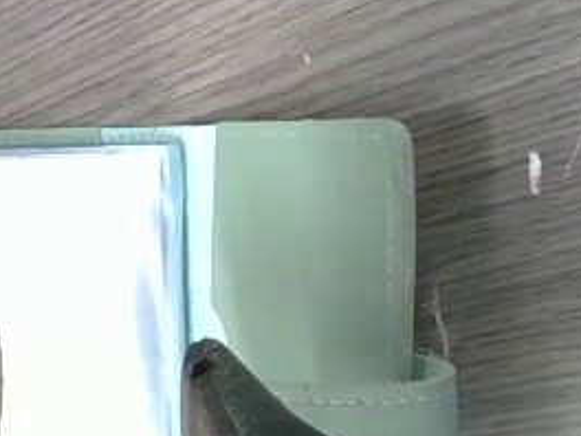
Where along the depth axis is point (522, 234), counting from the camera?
It's about 20.3 cm away.
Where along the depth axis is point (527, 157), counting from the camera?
It's about 20.1 cm away.
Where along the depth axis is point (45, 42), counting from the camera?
It's about 24.7 cm away.
